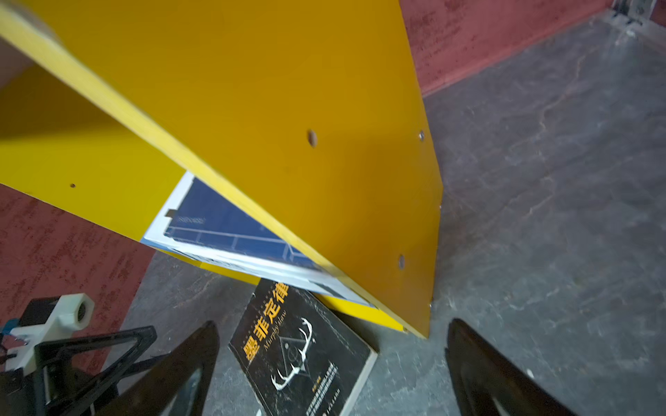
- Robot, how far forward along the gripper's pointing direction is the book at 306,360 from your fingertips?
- 12.4 cm
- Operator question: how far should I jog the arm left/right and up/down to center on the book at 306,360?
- 2.7 cm to the left and 22.1 cm down
